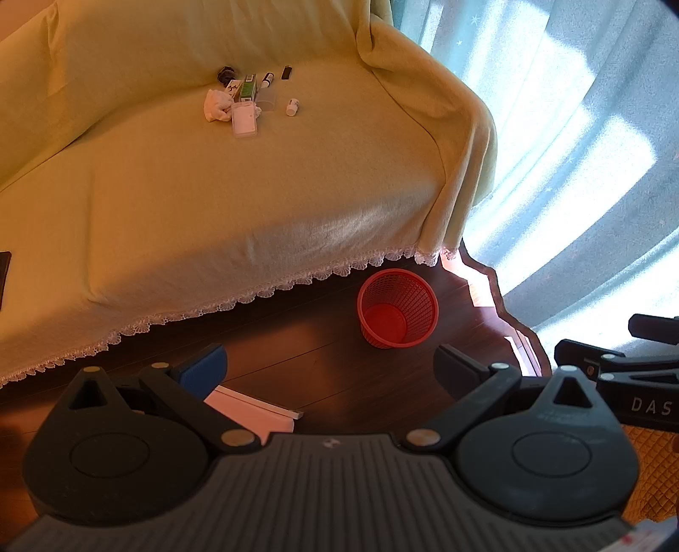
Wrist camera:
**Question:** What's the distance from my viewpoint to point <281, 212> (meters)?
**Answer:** about 0.439m

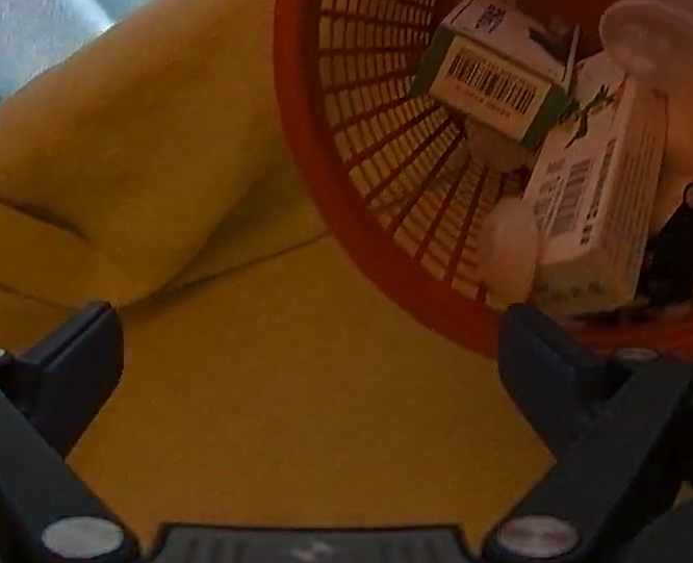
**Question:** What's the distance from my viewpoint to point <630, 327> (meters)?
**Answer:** about 0.240m

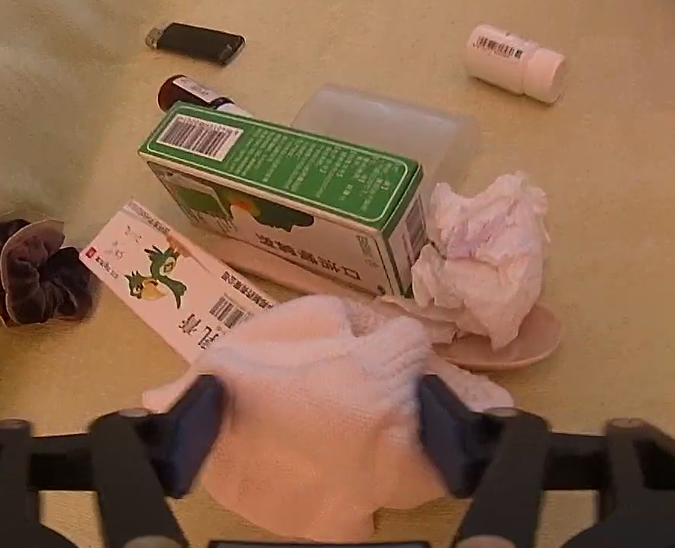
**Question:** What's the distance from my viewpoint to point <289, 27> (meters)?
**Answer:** about 0.318m

